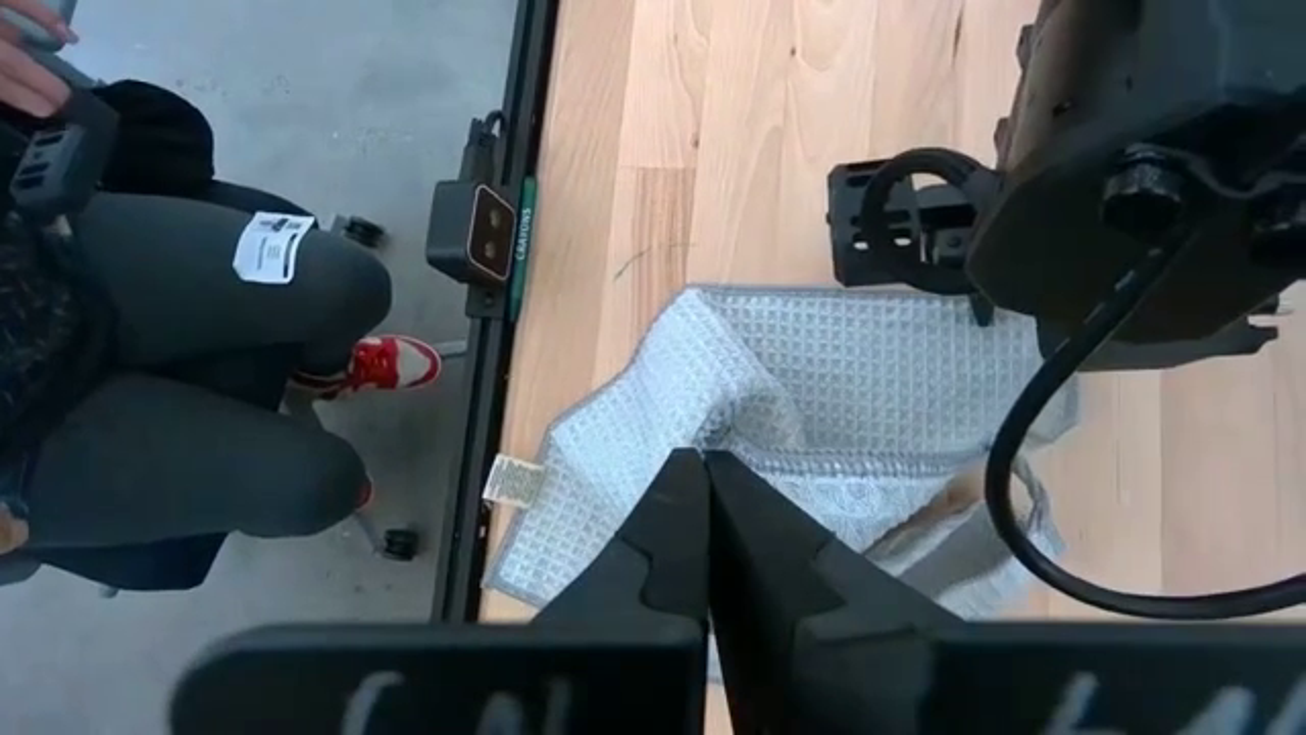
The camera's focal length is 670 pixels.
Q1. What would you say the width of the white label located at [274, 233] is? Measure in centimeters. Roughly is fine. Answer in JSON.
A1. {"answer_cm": 6}

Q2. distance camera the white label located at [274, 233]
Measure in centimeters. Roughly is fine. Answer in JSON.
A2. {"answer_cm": 78}

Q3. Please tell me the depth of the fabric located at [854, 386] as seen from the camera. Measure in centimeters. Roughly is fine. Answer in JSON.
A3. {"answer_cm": 33}

